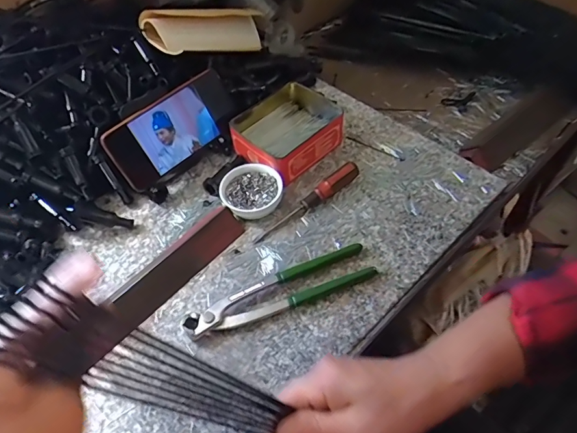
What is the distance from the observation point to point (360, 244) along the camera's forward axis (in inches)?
17.85

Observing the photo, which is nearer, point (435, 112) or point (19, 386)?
point (19, 386)

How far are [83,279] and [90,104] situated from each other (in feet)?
0.742

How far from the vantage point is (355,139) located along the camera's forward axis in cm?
55.9

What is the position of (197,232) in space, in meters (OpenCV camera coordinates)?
(-0.101, 0.018, 0.448)

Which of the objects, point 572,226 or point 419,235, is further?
point 572,226

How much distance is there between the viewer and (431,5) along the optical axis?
0.704 m

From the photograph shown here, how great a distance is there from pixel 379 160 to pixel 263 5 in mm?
379

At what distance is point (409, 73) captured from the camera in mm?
679

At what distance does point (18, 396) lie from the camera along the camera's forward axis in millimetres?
185

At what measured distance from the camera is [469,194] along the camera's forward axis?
485mm

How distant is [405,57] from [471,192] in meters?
0.313

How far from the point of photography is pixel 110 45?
21.57 inches

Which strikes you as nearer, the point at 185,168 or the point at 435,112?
the point at 185,168

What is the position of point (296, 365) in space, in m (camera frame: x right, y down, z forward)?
(0.007, 0.139, 0.375)

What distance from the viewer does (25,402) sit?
186 millimetres

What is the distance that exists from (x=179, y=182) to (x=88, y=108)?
0.144m

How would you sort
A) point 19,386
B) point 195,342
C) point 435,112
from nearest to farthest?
point 19,386 → point 195,342 → point 435,112

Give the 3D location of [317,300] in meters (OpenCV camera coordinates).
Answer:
(0.029, 0.086, 0.413)

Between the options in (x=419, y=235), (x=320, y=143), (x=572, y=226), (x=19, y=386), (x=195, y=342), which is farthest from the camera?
(x=572, y=226)

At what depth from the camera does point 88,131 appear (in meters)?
0.504

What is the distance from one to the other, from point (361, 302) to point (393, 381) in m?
0.139

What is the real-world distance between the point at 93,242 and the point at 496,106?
0.594 m
